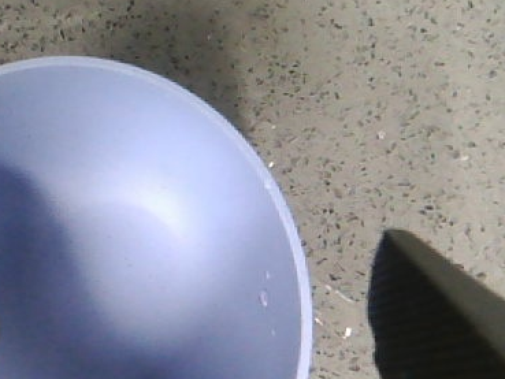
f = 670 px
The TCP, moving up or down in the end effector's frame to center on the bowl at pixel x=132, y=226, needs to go 2.5 inches down.
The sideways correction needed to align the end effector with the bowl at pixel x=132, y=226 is 0.7 inches to the left.
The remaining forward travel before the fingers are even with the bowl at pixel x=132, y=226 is 5.0 inches.
